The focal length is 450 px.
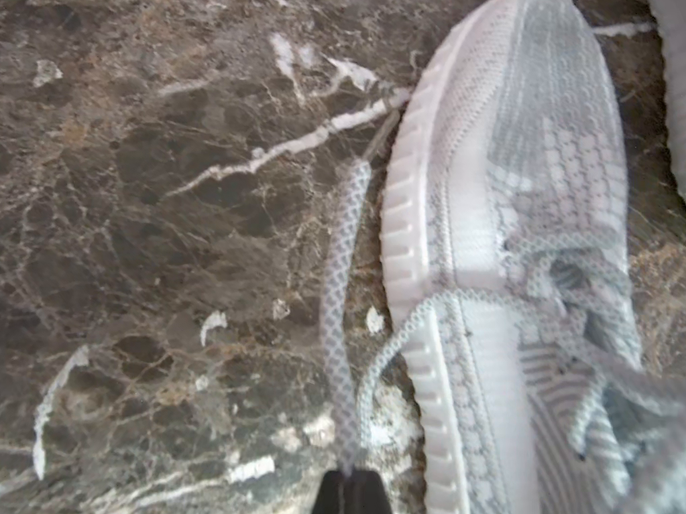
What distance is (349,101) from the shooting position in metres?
0.179

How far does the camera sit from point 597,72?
16.8 cm

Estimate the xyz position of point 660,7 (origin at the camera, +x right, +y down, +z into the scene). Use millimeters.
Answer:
(146, -108, 200)

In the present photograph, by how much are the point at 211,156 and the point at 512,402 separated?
13.1cm

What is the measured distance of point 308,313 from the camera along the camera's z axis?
17.2 centimetres

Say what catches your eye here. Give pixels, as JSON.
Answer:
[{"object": "lace", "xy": [332, 311]}]

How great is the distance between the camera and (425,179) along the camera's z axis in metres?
0.159

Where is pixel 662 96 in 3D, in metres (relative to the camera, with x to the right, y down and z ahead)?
(0.153, -0.072, 0.210)

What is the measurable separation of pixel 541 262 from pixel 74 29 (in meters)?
0.179

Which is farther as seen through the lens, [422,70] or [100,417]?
[422,70]

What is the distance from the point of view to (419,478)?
17.9 cm

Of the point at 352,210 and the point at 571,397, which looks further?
the point at 352,210

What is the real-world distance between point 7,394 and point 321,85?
14.9 cm

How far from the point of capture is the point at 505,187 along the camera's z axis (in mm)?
151

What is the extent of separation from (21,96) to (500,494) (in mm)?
202

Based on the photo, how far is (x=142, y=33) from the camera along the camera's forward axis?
0.164m

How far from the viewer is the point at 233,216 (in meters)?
0.168
